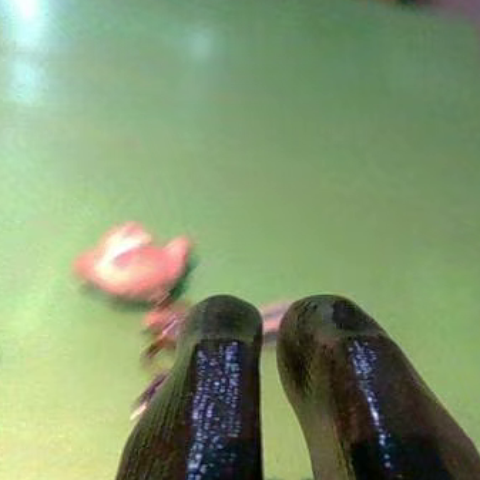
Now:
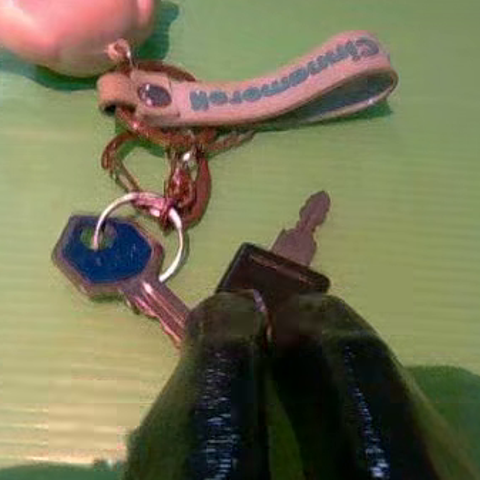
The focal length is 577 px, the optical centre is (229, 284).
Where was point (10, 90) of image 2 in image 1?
[95, 304]
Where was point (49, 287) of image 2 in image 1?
[104, 424]
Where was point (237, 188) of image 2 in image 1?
hidden
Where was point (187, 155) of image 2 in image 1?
hidden
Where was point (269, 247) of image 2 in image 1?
hidden
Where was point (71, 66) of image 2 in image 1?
[132, 299]
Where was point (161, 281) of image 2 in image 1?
hidden
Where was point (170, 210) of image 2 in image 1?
hidden
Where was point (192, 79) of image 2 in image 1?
hidden
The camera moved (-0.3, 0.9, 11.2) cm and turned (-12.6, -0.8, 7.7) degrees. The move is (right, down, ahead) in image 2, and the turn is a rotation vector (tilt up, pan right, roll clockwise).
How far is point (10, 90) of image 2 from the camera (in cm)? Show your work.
Same point in image 1: (95, 304)
Lens distortion: small
Corrected for the turn = (95, 304) rotated by (12.6, 0.8, -7.7) degrees = (97, 194)
Disparity in y = 194 − 90 = 104 px
Pixels from centre = 194 − 284 = -90 px
Depth = (focal length × move down − pixels from centre × move ahead) / disparity = (577 × 0.9 − (-90) × 11.2) / 104 = (519.3 − (-1008)) / 104 = 1527.3 / 104 = 14.7 cm
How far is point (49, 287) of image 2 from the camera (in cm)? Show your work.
Same point in image 1: (104, 424)
Lens distortion: small
Corrected for the turn = (104, 424) rotated by (12.6, 0.8, -7.7) degrees = (127, 309)
Disparity in x = 127 − 49 = 78 px
Pixels from centre = 127 − 229 = -102 px
Depth = (focal length × move right − pixels from centre × move ahead) / disparity = (577 × (-0.3) − (-102) × 11.2) / 78 = (-173.1 − (-1142.4)) / 78 = 969.3 / 78 = 12.4 cm
